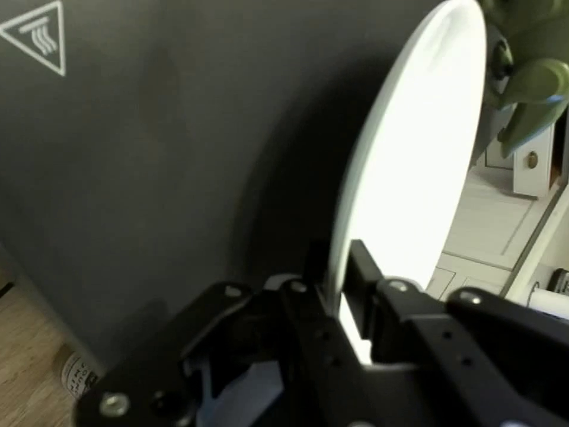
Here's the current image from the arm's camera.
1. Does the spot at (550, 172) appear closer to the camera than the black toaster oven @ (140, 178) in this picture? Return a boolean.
False
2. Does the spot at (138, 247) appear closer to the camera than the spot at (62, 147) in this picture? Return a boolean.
False
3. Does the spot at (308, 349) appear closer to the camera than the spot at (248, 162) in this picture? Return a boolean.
True
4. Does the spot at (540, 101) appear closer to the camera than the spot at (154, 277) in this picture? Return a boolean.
False
